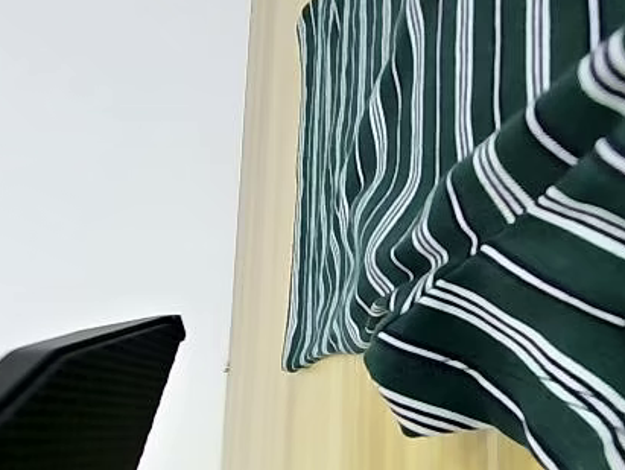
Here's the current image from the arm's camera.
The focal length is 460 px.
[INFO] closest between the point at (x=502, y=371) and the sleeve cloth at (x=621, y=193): sleeve cloth at (x=621, y=193)
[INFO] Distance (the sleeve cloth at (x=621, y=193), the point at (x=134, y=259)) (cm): 74.8
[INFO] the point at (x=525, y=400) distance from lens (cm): 9.2
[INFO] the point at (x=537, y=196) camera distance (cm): 9.1
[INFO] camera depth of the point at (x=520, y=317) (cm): 9.3
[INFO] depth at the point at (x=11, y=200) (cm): 73.4
